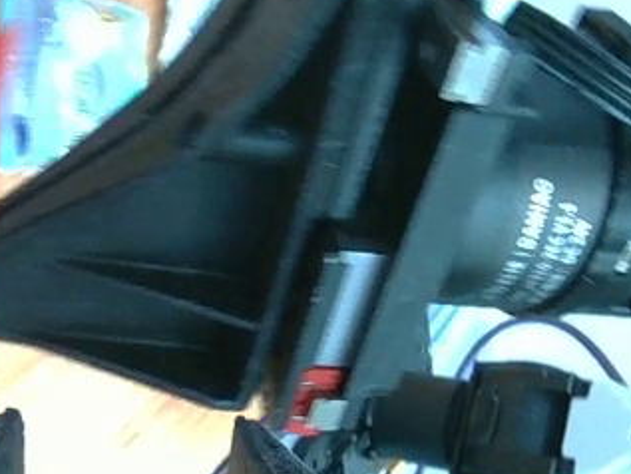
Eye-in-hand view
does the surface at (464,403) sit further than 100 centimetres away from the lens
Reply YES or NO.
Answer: NO
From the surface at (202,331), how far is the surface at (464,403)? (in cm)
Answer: About 40.4 centimetres
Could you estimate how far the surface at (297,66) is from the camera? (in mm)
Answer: About 164 millimetres
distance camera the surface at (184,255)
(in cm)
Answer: About 18.2 centimetres
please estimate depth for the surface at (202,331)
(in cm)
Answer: About 19.2 centimetres
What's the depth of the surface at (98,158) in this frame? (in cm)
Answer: About 17.7 centimetres
